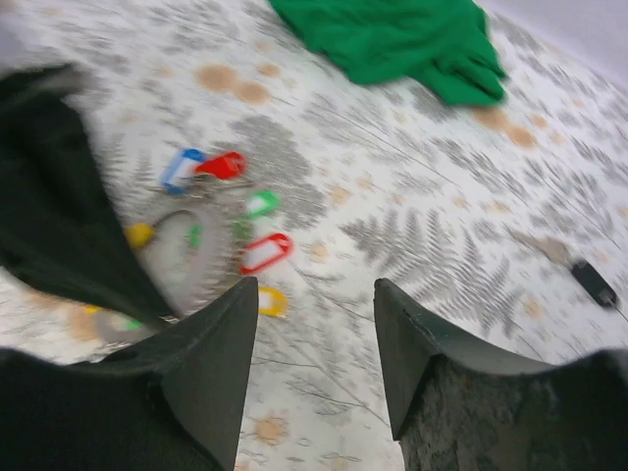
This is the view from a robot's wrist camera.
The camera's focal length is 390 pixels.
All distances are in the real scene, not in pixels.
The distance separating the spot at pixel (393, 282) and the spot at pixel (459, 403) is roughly 245 mm.
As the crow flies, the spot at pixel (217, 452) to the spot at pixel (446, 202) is 302 mm.
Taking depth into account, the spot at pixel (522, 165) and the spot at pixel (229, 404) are 377 mm apart.
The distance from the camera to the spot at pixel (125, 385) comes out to 49 mm.
